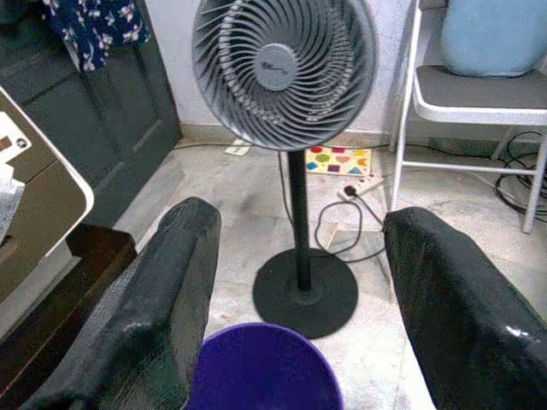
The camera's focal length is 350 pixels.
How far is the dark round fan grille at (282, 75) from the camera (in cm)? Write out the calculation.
Actual size ≈ 24.7 cm
Opposite edges: (196, 75), (373, 75)
Size in pixels = 373 - 196 = 177 px
Depth = focal length × actual size / size in pixels = 350 × 24.7 / 177 = 48.8 cm
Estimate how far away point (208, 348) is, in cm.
58.6
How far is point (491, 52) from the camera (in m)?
0.969
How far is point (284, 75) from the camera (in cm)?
46.6
